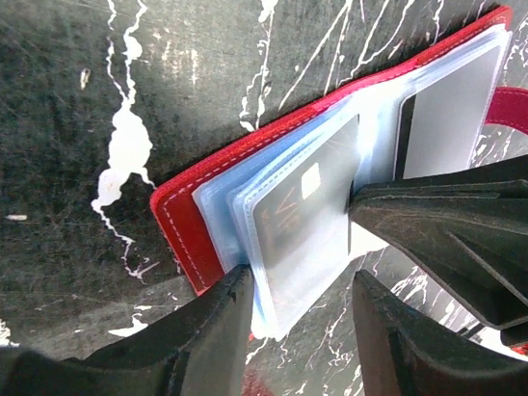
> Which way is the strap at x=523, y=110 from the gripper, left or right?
right
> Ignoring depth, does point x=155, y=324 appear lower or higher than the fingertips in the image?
lower
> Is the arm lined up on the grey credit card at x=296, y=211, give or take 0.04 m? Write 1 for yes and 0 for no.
1
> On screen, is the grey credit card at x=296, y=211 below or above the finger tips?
above
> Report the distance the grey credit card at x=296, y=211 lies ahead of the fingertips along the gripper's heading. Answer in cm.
1.5 cm
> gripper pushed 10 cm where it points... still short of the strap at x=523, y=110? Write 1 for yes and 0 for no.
0
